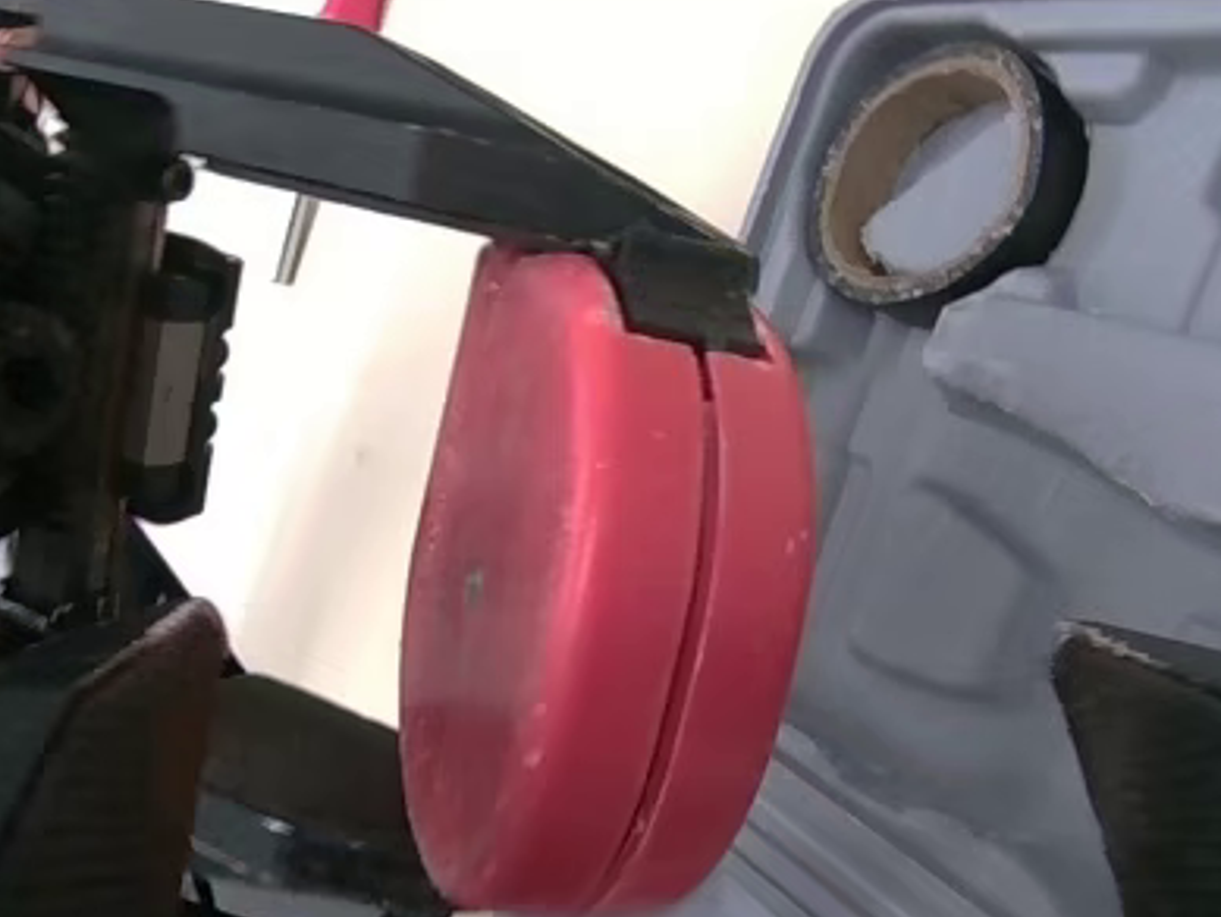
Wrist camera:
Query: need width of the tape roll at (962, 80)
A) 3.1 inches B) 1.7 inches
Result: B) 1.7 inches
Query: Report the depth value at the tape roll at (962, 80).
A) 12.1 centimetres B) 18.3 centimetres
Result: B) 18.3 centimetres
